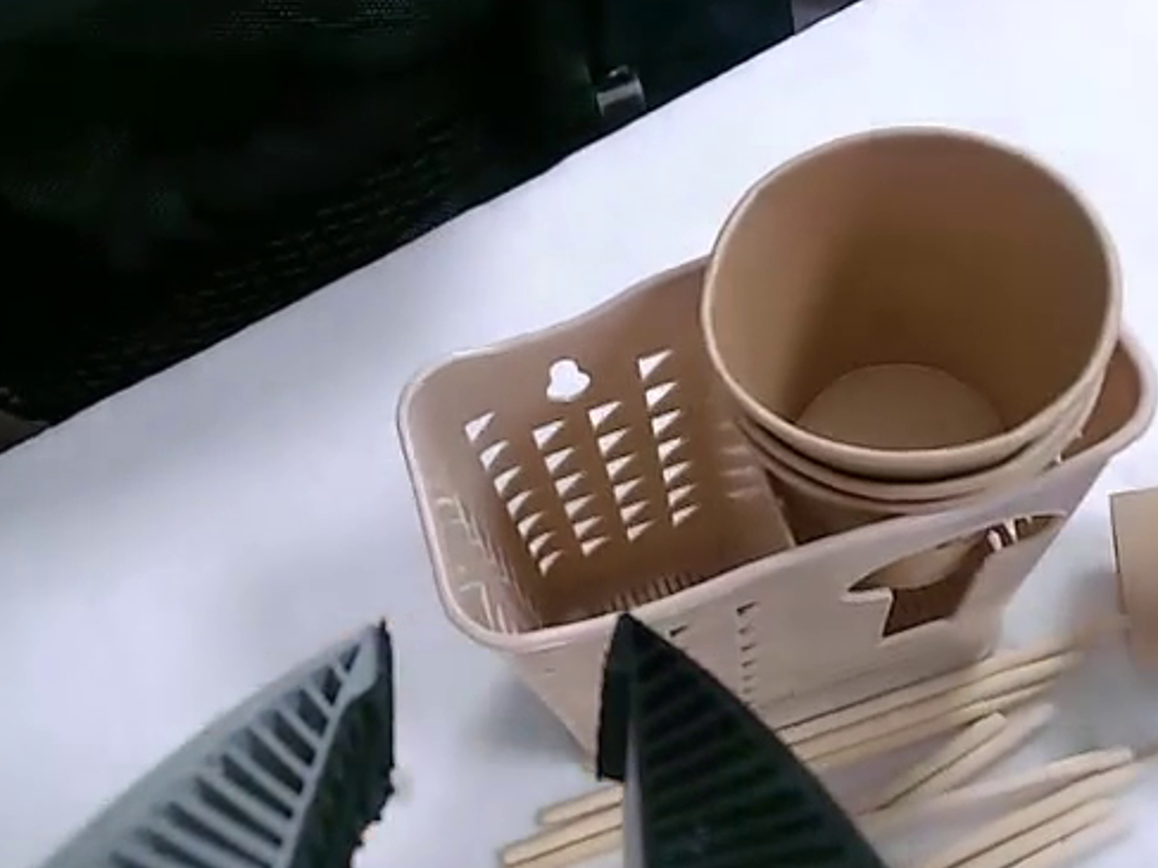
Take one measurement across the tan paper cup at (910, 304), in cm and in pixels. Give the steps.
True size ≈ 6.8 cm
Edge pixels: (910, 129), (910, 479)
Size in pixels = 479 - 129 = 350 px
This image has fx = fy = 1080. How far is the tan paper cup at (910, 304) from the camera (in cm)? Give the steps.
Depth = focal length × true size / size in pixels = 1080 × 6.8 / 350 = 21.0 cm
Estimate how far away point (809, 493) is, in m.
0.221
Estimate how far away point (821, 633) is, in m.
0.270
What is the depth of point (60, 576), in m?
0.430
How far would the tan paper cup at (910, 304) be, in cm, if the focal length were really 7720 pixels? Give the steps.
Depth = focal length × true size / size in pixels = 7720 × 6.8 / 350 = 150.0 cm
